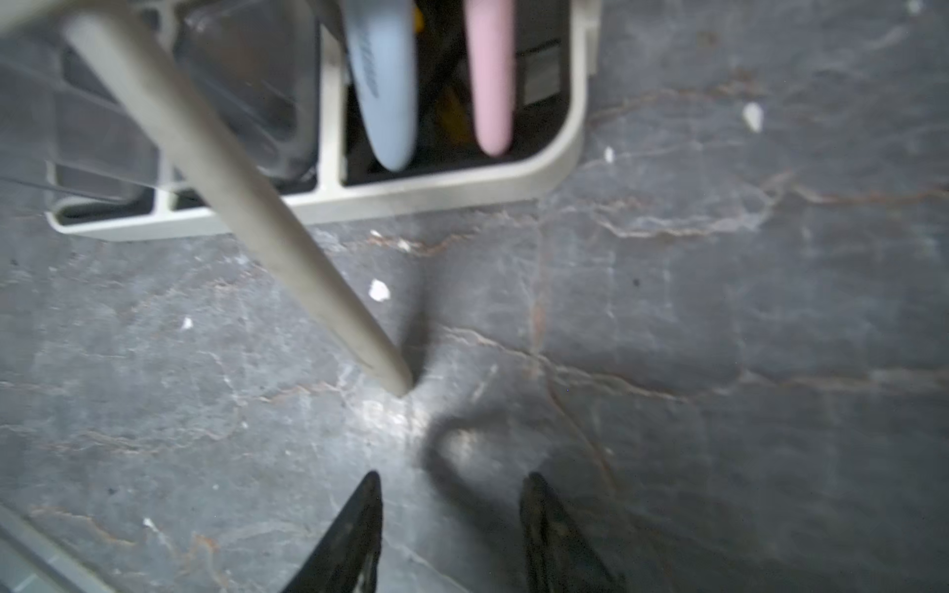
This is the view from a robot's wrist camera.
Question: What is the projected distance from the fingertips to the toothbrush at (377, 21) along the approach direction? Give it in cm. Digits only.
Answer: 1.9

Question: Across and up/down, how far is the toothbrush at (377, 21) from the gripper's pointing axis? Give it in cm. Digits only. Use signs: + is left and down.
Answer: [1.7, -10.4]

